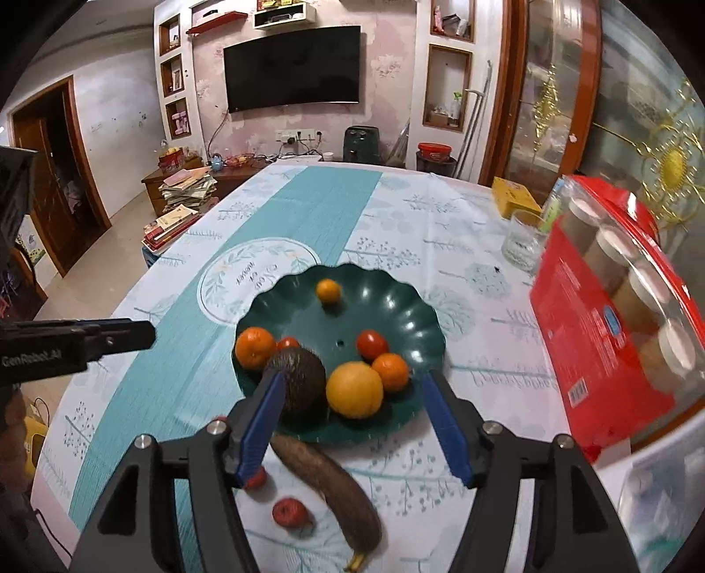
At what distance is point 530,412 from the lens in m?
0.253

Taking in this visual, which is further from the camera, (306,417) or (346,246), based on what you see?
(346,246)

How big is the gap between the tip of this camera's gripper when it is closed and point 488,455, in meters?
0.078

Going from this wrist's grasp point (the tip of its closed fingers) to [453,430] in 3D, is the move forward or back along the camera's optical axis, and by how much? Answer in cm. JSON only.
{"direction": "back", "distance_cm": 5.3}

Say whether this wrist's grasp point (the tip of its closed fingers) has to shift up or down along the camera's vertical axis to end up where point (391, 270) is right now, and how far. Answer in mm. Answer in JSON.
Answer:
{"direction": "up", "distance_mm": 87}

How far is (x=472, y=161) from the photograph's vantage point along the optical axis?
1431mm

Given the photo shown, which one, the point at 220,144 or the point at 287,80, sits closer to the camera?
the point at 287,80

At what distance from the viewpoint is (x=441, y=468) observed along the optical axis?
220 mm

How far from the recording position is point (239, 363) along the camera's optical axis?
0.273 metres

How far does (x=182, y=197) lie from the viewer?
129.1 cm

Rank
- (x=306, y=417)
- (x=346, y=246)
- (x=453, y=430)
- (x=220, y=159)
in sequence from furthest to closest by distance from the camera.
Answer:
(x=220, y=159)
(x=346, y=246)
(x=306, y=417)
(x=453, y=430)

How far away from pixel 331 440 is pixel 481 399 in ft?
0.569

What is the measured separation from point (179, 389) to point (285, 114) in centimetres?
212.5

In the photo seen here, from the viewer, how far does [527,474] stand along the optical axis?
0.057 m

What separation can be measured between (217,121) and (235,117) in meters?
0.195

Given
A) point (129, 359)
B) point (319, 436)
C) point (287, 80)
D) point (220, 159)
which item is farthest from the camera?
point (220, 159)

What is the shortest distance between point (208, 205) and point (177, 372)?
4.953 ft

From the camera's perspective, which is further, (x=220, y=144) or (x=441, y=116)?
(x=220, y=144)

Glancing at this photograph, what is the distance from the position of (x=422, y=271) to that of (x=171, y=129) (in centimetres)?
273.6

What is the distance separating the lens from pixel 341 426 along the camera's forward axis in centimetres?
24.3

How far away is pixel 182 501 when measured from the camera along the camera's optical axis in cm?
17.8

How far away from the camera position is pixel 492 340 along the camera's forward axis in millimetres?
325

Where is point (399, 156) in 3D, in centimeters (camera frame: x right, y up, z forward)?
(33.2, 107.7, 174.8)

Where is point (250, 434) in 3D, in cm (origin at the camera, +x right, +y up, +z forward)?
(-3.2, -4.1, 7.3)

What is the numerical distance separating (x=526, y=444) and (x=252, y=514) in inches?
9.71

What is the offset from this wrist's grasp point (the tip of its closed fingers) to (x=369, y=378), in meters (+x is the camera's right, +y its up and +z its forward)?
(0.013, -0.030, 0.104)

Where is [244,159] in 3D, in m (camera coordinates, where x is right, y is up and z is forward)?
(-0.885, 1.170, 1.831)
